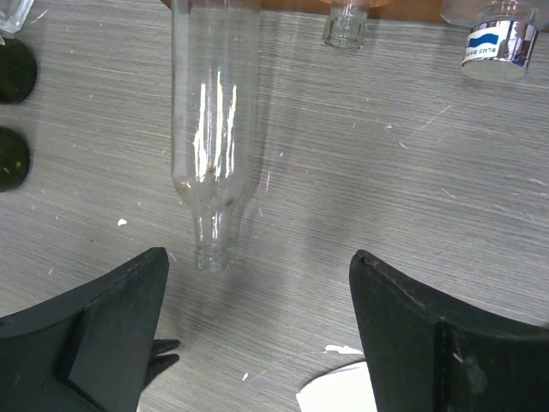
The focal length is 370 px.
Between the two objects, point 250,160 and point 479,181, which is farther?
point 250,160

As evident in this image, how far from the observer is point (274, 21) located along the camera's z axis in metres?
0.313

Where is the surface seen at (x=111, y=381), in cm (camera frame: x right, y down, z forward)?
(-4.3, 4.6, 9.5)

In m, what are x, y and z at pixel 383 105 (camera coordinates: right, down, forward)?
(0.084, -0.077, 0.288)

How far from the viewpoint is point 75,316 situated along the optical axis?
0.257 feet

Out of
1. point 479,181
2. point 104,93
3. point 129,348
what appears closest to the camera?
point 129,348

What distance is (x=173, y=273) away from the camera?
1.118 ft

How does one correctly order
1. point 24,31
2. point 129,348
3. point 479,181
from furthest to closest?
1. point 24,31
2. point 479,181
3. point 129,348

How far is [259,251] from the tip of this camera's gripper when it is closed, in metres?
0.169

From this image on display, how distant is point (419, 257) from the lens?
28.1cm

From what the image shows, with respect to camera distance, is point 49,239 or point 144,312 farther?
point 49,239

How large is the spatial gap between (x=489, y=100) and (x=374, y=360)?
0.230m

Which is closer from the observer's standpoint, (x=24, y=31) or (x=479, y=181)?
(x=479, y=181)

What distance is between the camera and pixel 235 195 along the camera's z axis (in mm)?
313

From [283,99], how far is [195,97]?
73 millimetres

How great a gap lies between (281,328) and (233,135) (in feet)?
0.541

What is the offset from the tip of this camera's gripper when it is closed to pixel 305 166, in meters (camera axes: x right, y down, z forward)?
(0.033, -0.052, 0.157)

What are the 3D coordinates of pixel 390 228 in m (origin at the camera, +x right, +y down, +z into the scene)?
(0.089, 0.018, 0.287)

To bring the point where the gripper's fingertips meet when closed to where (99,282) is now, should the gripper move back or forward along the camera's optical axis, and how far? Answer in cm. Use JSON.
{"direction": "back", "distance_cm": 4.6}

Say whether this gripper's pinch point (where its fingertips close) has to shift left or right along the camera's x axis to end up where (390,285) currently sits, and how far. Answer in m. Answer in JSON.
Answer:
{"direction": "right", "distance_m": 0.040}

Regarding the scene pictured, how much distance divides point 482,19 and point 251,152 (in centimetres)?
18.1

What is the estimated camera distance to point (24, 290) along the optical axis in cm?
39.3

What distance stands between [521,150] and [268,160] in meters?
0.184

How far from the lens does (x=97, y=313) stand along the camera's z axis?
8.7 cm

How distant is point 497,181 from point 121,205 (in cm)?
32.1

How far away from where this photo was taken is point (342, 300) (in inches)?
11.71

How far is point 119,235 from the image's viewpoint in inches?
14.08
